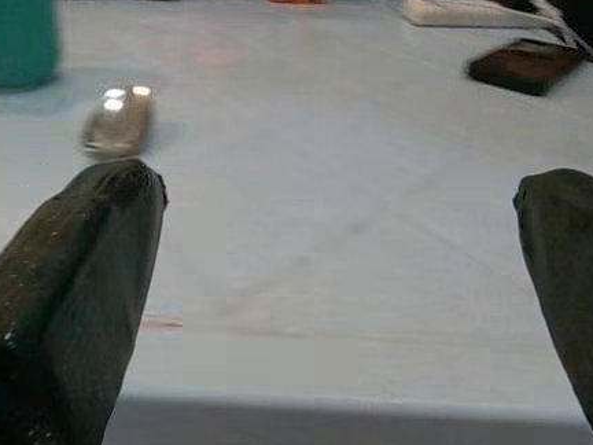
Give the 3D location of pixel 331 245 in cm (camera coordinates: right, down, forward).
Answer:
(1.7, 1.0, 26.5)

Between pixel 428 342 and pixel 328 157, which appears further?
pixel 328 157

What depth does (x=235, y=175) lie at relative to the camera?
321 millimetres

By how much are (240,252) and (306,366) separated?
0.074 metres

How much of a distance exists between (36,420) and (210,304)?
0.168 m

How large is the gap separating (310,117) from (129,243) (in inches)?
12.86

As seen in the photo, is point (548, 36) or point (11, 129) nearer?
point (11, 129)

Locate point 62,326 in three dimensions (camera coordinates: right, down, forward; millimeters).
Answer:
(-26, 11, 64)

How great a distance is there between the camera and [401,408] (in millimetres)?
189

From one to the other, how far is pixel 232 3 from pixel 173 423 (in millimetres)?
656

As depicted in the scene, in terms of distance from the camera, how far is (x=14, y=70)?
409 mm

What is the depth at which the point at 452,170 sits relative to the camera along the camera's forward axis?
334 mm

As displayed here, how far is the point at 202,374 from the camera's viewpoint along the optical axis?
0.199m

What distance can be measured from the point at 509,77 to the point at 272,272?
0.325m

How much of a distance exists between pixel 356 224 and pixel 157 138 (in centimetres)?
15.6

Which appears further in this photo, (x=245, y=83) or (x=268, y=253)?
(x=245, y=83)

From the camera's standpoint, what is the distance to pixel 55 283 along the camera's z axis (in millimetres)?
64

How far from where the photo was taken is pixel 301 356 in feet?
0.678

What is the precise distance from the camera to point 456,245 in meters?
0.267

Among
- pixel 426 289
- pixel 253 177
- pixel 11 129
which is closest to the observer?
pixel 426 289

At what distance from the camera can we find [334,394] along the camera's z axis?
0.632 feet

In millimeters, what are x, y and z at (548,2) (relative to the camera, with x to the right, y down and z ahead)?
(312, -273, 660)

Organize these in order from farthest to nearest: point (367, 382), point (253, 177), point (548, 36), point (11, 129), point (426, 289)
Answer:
point (548, 36) > point (11, 129) > point (253, 177) > point (426, 289) > point (367, 382)
